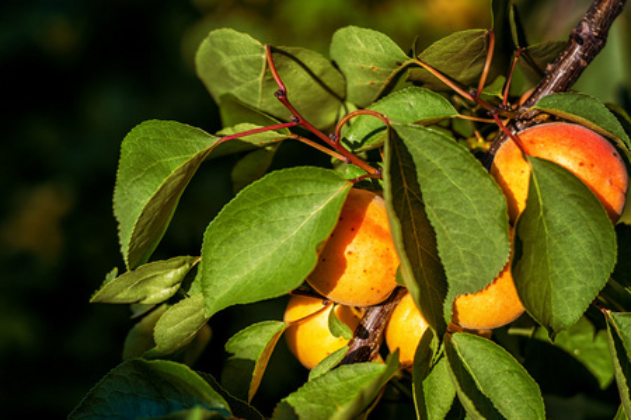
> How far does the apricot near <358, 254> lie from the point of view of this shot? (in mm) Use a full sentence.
From where the picture was taken, the apricot near <358, 254> is about 339 millimeters away.
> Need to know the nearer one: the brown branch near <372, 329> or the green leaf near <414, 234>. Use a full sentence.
Of the brown branch near <372, 329> and the green leaf near <414, 234>, the one in front from the camera's view is the green leaf.
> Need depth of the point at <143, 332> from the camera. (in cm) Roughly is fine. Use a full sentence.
The depth of the point at <143, 332> is 41 centimeters.
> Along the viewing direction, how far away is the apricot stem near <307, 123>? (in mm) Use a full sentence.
Along the camera's viewing axis, the apricot stem near <307, 123> is 354 millimeters out.
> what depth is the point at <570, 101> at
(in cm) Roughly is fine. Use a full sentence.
In this image, the depth of the point at <570, 101> is roughly 34 centimeters.
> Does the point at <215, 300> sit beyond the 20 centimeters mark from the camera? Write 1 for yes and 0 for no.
1
